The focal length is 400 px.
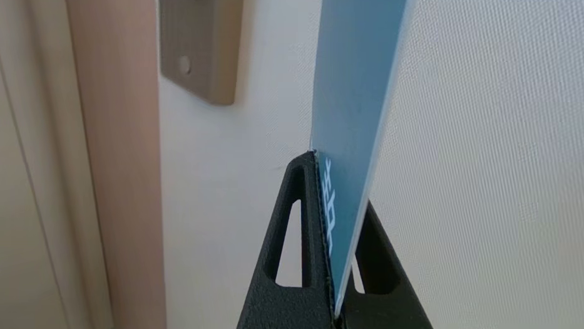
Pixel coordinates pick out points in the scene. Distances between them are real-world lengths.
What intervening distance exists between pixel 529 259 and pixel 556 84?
0.272ft

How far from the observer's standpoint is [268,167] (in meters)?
0.316

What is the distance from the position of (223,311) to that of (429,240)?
11.26 inches

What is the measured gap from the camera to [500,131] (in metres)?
0.191

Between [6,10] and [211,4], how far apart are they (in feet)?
1.380

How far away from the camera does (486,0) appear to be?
18.2 centimetres

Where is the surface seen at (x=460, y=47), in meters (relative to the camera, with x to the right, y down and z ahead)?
(0.079, -0.054, 0.195)

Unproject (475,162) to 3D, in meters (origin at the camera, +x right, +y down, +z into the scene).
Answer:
(0.091, -0.001, 0.203)

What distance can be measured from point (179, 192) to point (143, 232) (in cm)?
25.2

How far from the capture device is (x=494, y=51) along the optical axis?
0.185m

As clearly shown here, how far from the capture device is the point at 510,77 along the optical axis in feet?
0.600

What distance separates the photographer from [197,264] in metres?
0.450

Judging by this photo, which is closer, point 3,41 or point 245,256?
point 245,256

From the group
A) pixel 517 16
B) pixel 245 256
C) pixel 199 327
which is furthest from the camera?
pixel 199 327

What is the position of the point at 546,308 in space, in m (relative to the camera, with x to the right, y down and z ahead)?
(0.125, 0.070, 0.196)

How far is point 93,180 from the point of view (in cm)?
75.3

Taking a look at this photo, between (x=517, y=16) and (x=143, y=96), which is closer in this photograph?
(x=517, y=16)

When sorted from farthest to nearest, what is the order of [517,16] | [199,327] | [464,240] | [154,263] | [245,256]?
[154,263]
[199,327]
[245,256]
[464,240]
[517,16]

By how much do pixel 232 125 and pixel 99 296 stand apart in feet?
2.383

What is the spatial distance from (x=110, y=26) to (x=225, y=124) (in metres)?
0.301

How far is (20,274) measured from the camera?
68.1 cm

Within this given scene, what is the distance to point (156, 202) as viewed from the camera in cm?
57.2
